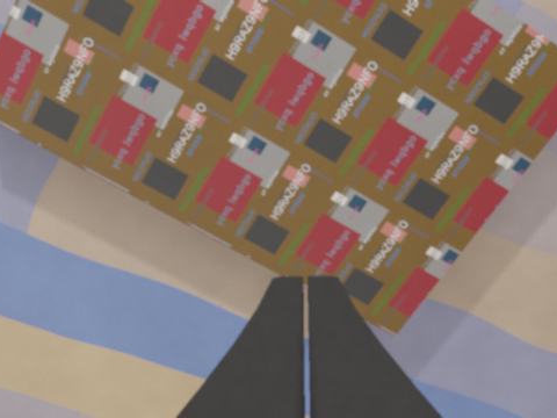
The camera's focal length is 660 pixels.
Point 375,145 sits 11.5 inches from the camera.
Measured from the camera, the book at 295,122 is 11.3 inches away.
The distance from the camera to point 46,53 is 11.0 inches.
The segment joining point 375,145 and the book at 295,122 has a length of 1.5 inches.
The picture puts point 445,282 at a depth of 13.5 inches.
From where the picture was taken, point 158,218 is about 13.1 inches away.
